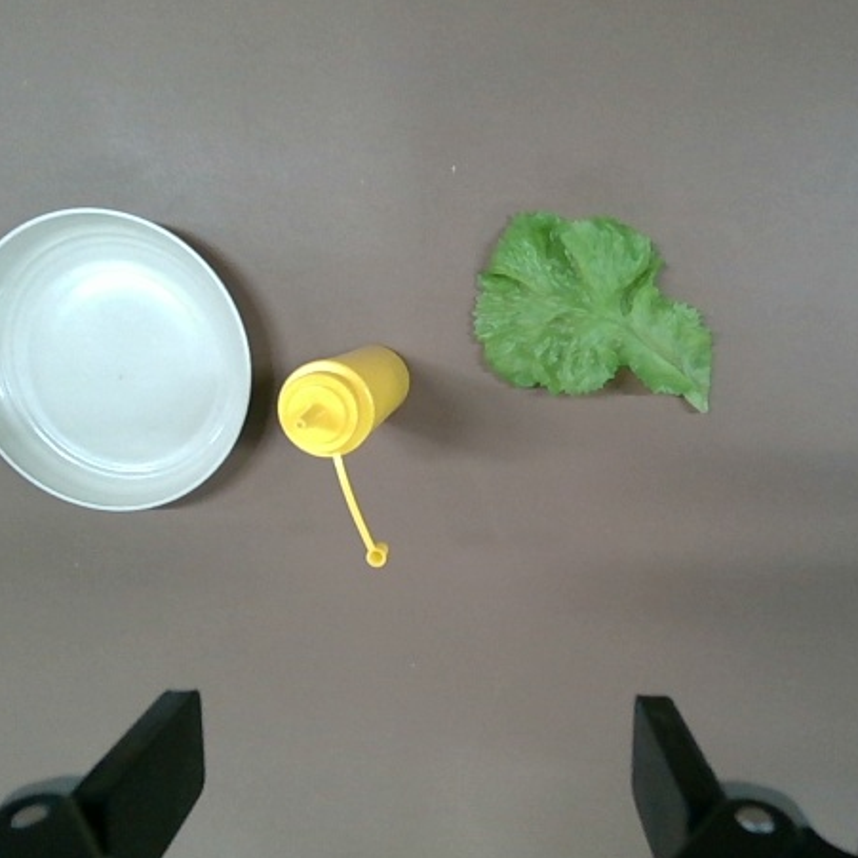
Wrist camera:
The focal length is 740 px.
Input: Find the true width of the green lettuce leaf at pixel (571, 307). Tell me briefly.
Output: 141 millimeters, roughly.
Input: Please report the distance between the lens and the yellow squeeze bottle at pixel (335, 402). Answer in a sentence.
Output: The depth is 346 millimeters.
Input: Estimate the real-world distance between the yellow squeeze bottle at pixel (335, 402) and the green lettuce leaf at pixel (571, 307). Tell me briefly.
Output: ~188 millimeters
Input: Quick one: depth of the green lettuce leaf at pixel (571, 307)? Answer in a sentence.
Output: The camera is 467 millimeters from the green lettuce leaf at pixel (571, 307).
